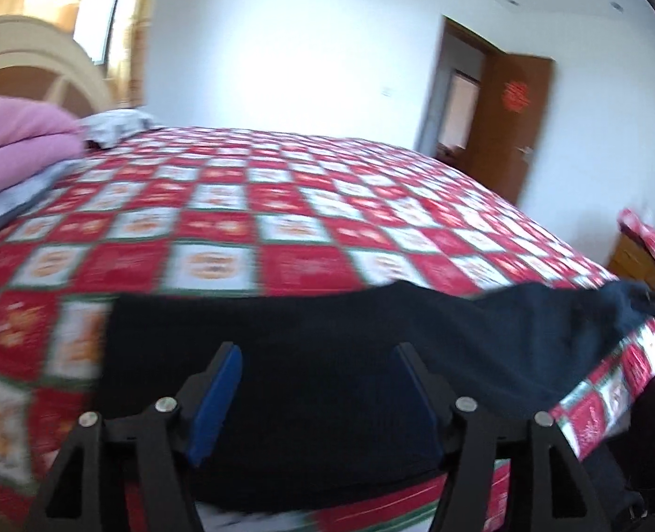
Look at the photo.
What is the depth value of the pants seen at [323, 353]?

7.2 inches

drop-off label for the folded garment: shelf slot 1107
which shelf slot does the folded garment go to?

slot 1107

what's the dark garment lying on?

the bed

Need depth of the brown door seen at [510, 119] from the camera.

85.9 inches

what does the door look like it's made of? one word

wood

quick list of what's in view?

A bed with a checked cover, a dark garment, folded pink bedding, a pillow, a curtain, an open door and two gripper fingers.

Which has the larger distance to the camera, the bed seen at [323, 217] or point [216, 371]?

The bed seen at [323, 217]

